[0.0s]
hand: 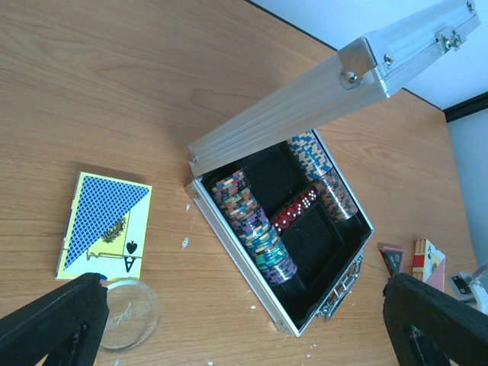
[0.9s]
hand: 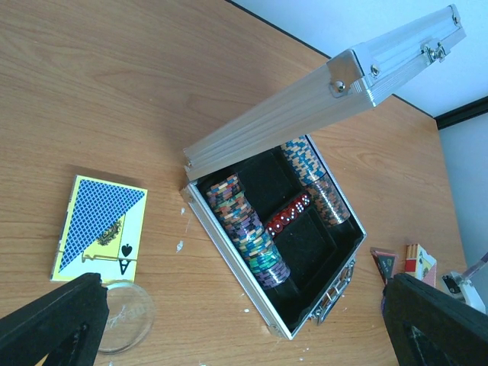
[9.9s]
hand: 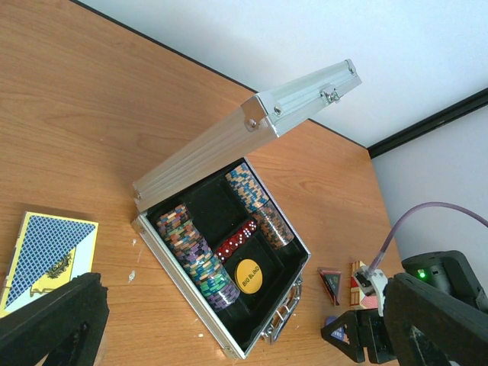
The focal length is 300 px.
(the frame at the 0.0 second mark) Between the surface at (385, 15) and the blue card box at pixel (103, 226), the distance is 22 inches.
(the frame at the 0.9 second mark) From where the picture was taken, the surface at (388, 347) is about 18 inches away.
